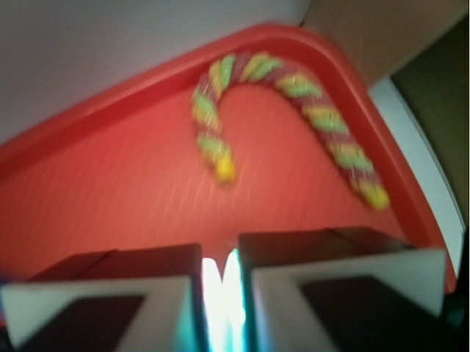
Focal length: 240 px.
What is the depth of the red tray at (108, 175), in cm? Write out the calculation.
Actual size ~ 14.8 cm
Opposite edges: (208, 45), (222, 263)
Size in pixels = sqrt((222 - 208)**2 + (263 - 45)**2) = 218 px
Distance = focal length * actual size / size in pixels = 240 * 14.8 / 218 = 16.3 cm
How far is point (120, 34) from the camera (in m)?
0.13
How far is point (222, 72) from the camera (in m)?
0.16
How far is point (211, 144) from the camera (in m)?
0.15
